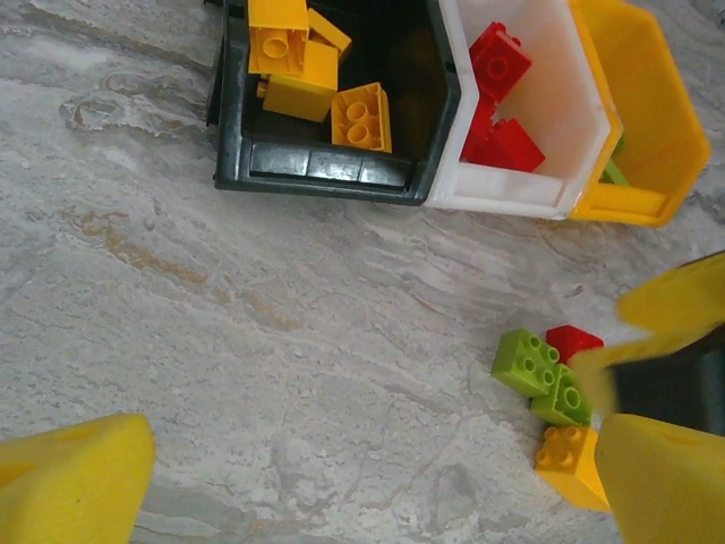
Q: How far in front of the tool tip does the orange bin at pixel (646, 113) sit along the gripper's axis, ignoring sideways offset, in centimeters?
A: 33 centimeters
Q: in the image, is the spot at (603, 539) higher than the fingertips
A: no
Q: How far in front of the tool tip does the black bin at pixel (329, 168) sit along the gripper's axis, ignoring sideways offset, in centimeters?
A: 17 centimeters
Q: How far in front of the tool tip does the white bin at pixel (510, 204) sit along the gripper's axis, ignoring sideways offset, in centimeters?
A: 22 centimeters
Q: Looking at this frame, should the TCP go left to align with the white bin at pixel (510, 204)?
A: no
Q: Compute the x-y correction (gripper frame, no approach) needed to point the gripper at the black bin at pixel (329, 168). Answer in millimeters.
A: left: 24 millimeters and up: 20 millimeters
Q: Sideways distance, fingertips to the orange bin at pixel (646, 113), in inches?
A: right: 9 inches
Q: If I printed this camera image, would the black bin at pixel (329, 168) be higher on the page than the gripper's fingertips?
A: yes
